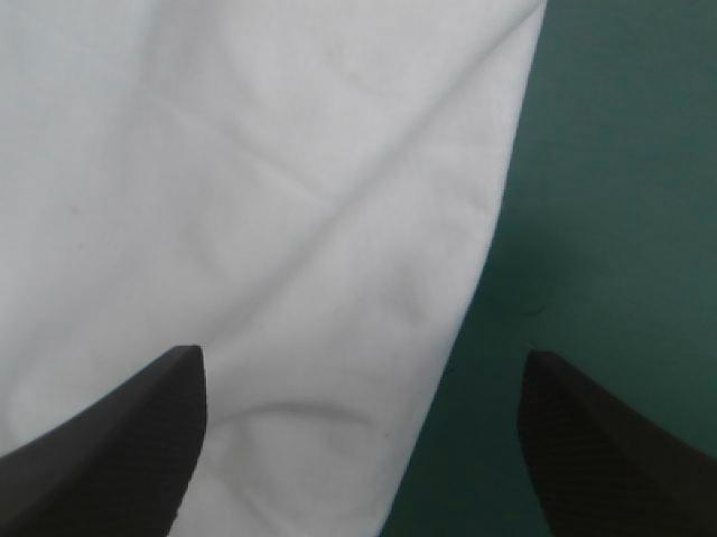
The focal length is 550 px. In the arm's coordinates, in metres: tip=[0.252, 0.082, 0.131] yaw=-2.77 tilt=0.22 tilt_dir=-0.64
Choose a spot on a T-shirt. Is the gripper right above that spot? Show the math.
T-shirt: at (247, 169)
Spot straight below the gripper: (380, 320)
Error right in the picture ≈ -0.041 m
Error up in the picture ≈ 0.045 m
Picture right, in the arm's axes = (cos(yaw), sin(yaw)) = (cos(-2.77), sin(-2.77)) = (-0.932, -0.363)
Picture up, in the arm's axes = (-sin(yaw), cos(yaw)) = (0.363, -0.932)
Move = error right * picture right + error up * picture up = -0.041 * (-0.932, -0.363) + 0.045 * (0.363, -0.932) = (0.055, -0.027) m
New position = tip + move = (0.252, 0.082) + (0.055, -0.027) = (0.307, 0.055) m
Distance to move = sqrt(0.055^2 + (-0.027)^2) = 0.061 m
Lined up (within 0.02 m)? 0.061 >= 0.02, so no
